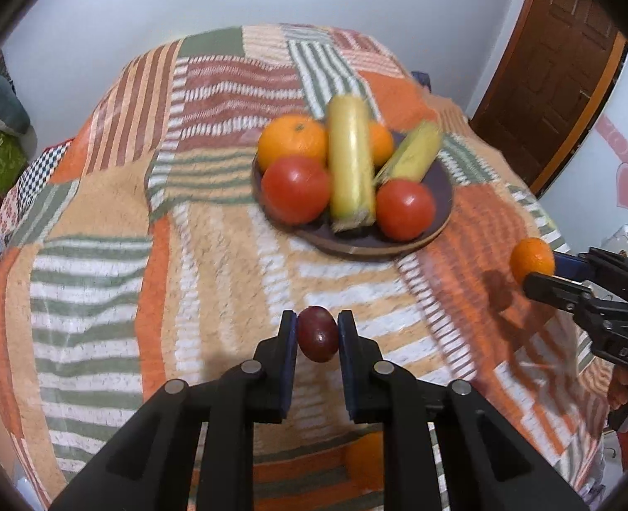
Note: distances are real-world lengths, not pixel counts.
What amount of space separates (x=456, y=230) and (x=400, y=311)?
9.7cm

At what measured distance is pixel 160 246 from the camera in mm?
180

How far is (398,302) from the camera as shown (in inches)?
6.47

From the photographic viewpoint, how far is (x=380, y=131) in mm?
213

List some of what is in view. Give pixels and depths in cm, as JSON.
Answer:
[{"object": "dark red grape", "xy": [317, 333], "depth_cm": 10.6}]

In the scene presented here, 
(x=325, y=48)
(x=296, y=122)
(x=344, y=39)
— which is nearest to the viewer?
(x=296, y=122)

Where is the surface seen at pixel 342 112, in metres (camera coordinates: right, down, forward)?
(0.021, -0.110, 0.174)

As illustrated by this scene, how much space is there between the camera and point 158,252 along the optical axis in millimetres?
177

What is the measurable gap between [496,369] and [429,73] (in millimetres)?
1822

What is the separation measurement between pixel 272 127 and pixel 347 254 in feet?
0.40

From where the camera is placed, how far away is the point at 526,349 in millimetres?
140

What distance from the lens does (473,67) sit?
1.24 m

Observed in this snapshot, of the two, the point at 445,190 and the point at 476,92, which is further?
the point at 476,92

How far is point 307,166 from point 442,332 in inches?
5.72

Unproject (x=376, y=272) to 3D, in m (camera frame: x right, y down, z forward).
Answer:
(0.045, 0.012, 0.181)

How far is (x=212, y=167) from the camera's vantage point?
9.05 inches

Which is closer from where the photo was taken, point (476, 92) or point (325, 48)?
point (325, 48)

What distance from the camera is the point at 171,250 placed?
17.8cm
